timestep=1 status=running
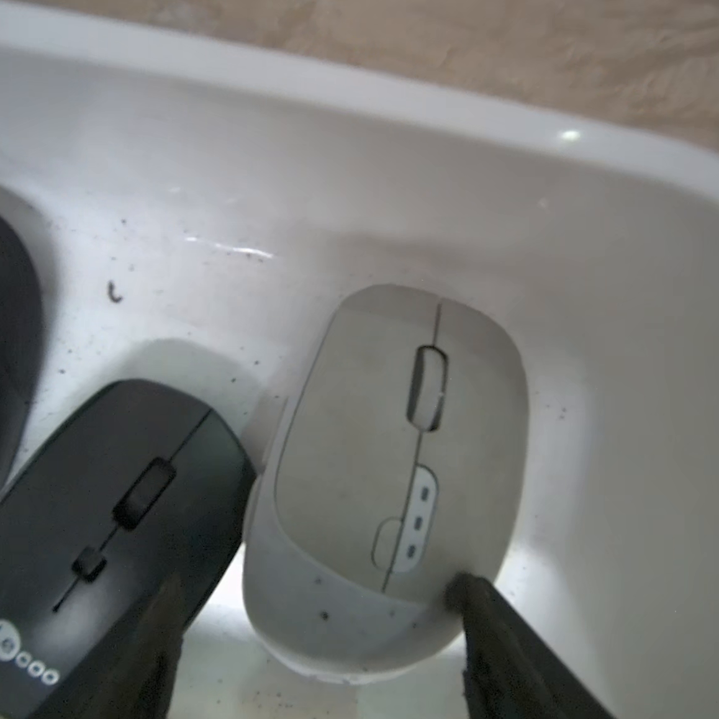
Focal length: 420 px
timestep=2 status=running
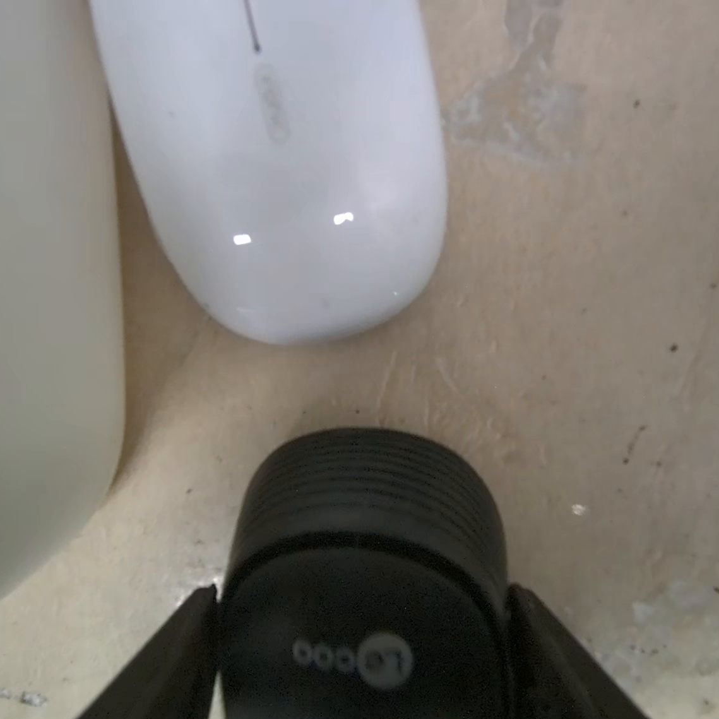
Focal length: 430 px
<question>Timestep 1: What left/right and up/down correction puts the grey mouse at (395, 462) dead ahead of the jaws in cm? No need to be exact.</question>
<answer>Right: 2 centimeters and up: 3 centimeters.</answer>
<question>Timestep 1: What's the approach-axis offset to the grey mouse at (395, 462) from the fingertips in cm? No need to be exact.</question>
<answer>1 centimeter.</answer>
